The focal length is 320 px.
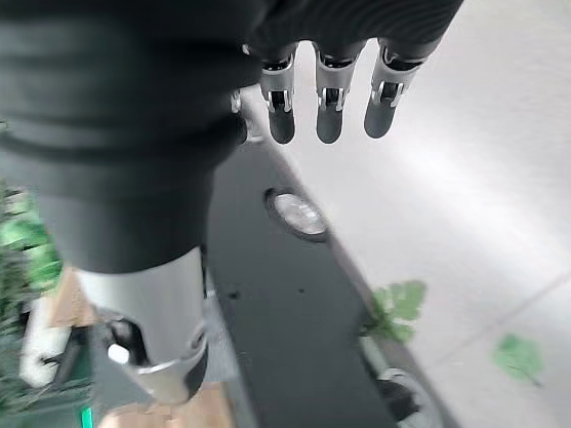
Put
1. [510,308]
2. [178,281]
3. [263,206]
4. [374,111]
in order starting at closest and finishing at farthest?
[178,281] < [374,111] < [510,308] < [263,206]

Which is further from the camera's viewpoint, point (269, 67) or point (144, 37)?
point (269, 67)

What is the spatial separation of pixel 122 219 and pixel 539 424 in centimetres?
74.1

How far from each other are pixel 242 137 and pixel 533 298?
681mm

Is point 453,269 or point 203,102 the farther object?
point 453,269

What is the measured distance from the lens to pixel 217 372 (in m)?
0.471

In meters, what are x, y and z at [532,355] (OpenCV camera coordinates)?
(0.424, 0.243, 0.552)

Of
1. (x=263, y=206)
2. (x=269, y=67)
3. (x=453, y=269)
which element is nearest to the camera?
(x=269, y=67)

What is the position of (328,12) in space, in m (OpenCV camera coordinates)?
(0.010, -0.047, 0.076)

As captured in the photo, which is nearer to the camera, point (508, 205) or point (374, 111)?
point (374, 111)

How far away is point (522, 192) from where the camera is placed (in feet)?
1.965

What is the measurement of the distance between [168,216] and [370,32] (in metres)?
0.070

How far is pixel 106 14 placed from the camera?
0.141 feet

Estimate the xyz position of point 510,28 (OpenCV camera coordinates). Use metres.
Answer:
(0.460, -0.380, 0.663)

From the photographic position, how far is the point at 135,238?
64 mm

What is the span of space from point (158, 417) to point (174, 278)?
414mm

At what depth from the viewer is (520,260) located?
58.5 centimetres

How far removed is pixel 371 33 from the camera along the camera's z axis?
86 millimetres

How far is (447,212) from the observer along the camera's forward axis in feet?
2.264

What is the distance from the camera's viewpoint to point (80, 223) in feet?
0.199

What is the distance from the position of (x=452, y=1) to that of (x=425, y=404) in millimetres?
724

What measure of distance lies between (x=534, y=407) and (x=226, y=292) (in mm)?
559

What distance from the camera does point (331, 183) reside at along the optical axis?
950 millimetres
